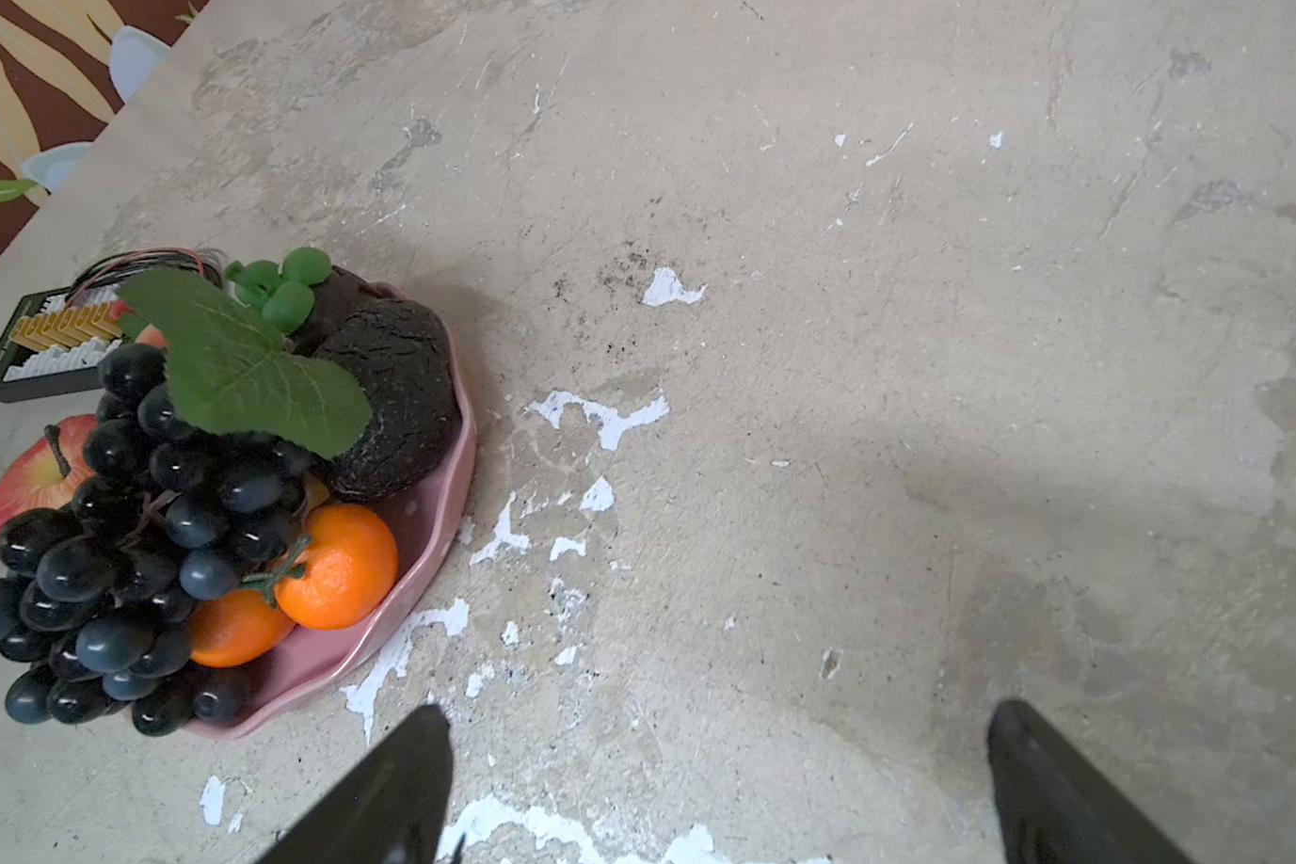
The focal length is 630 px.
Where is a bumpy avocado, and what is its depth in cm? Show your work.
Location: (397, 397)
Edge pixels: (384, 300), (390, 495)
Apparent size = √((390 - 384)² + (495 - 300)²) = 195 px
True size ≈ 7.5 cm
Distance = focal length · true size / apparent size = 630 · 7.5 / 195 = 24.2 cm
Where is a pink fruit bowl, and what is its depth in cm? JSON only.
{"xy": [437, 494], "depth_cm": 27.7}
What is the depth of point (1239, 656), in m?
0.19
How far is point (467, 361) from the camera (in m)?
0.32
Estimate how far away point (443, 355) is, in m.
0.27
